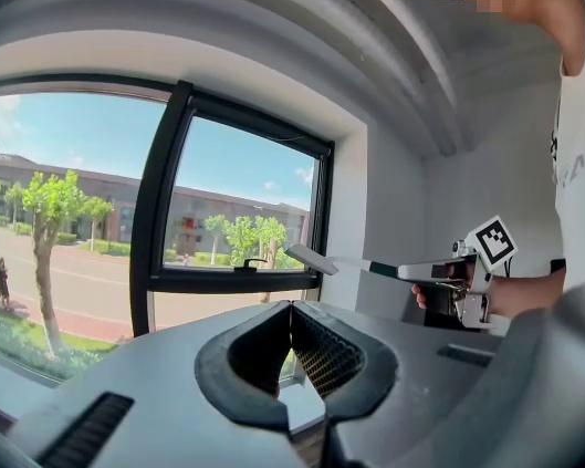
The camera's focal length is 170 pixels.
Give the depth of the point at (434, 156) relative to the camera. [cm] 125.6 cm
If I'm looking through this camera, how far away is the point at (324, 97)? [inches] 24.6 in
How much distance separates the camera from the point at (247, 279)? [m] 0.804 m
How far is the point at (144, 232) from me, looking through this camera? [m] 0.521 m
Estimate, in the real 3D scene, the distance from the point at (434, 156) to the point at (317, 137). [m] 1.270 m
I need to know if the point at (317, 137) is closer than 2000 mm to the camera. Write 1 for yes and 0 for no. 1
